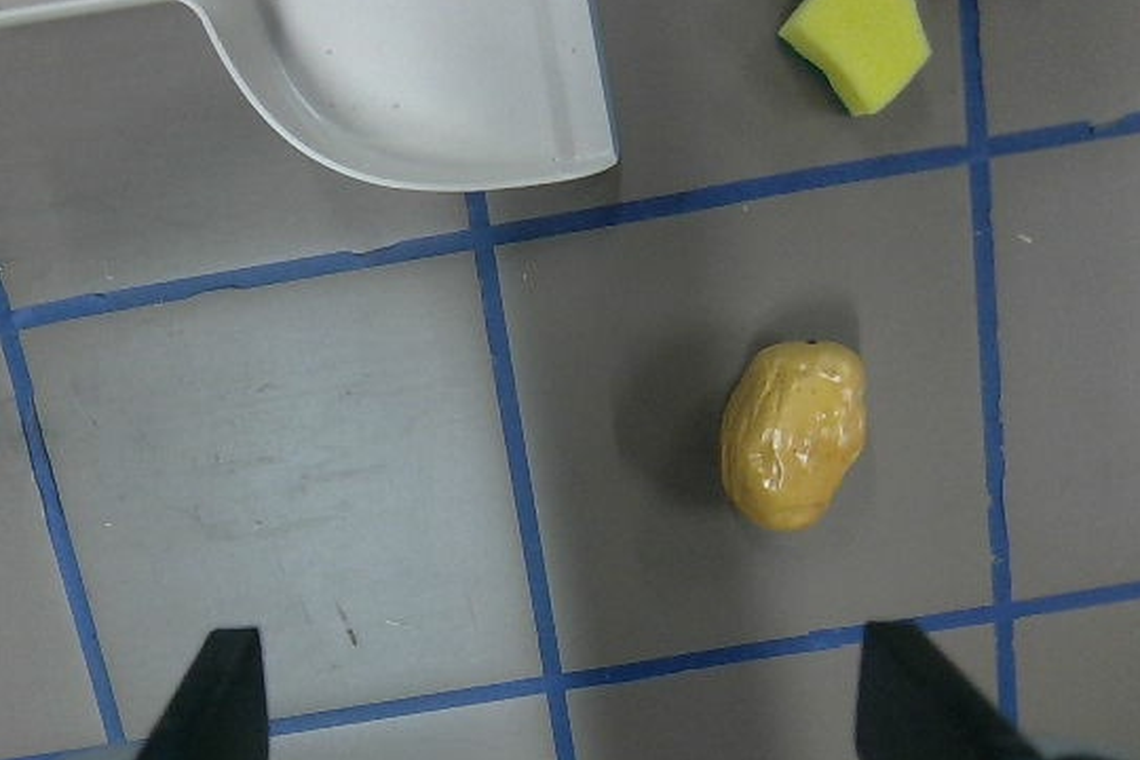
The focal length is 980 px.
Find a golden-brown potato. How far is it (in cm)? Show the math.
Position in the image: (794, 431)
Endpoints: (792, 343), (792, 528)
Span in the image = 528 − 343 = 185 px
Real span ≈ 8.6 cm
Depth = focal length × real span ÷ span in the image = 980 × 8.6 ÷ 185 = 45.6 cm
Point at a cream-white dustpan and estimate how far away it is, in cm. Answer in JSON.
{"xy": [408, 49], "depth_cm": 44.1}
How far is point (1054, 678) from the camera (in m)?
0.504
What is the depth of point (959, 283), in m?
0.481
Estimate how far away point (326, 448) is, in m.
0.486
